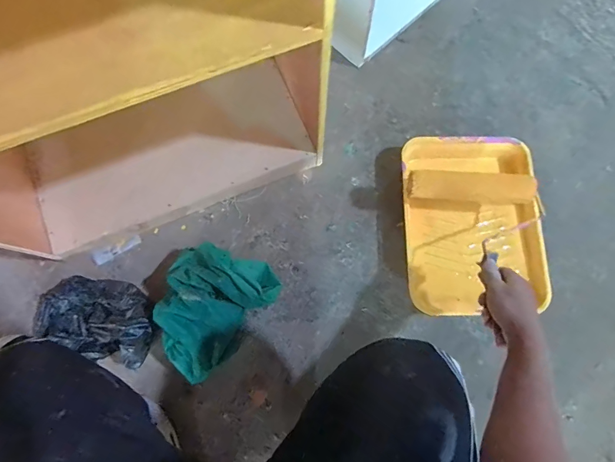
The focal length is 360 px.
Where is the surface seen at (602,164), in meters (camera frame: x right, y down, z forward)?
(0.734, -0.165, 0.886)

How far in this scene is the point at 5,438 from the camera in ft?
1.289

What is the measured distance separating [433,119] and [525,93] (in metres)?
0.235

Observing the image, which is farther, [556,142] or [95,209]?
[556,142]

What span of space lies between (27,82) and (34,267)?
0.554 metres

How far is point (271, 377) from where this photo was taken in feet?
2.526

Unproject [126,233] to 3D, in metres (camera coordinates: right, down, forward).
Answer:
(-0.414, 0.007, 0.814)

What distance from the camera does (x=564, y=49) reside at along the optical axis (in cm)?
95.7

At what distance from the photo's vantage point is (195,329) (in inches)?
27.09

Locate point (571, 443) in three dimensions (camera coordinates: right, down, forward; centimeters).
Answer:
(56.6, 45.6, 76.6)

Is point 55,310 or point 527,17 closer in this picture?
point 55,310

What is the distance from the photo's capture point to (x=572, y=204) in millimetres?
861

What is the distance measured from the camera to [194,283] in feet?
2.247

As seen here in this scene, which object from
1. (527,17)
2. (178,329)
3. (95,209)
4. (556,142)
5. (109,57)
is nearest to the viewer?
(109,57)

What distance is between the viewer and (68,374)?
1.472ft

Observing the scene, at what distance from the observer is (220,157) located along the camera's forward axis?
0.804 m

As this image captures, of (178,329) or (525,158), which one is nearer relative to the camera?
(178,329)

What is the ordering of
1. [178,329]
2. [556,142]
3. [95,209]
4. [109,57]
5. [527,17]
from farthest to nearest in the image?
[527,17] → [556,142] → [95,209] → [178,329] → [109,57]

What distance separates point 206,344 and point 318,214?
372mm

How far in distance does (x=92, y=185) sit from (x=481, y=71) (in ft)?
3.224

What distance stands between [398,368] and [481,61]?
2.861 feet

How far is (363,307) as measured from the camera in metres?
0.790

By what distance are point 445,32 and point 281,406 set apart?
3.355ft
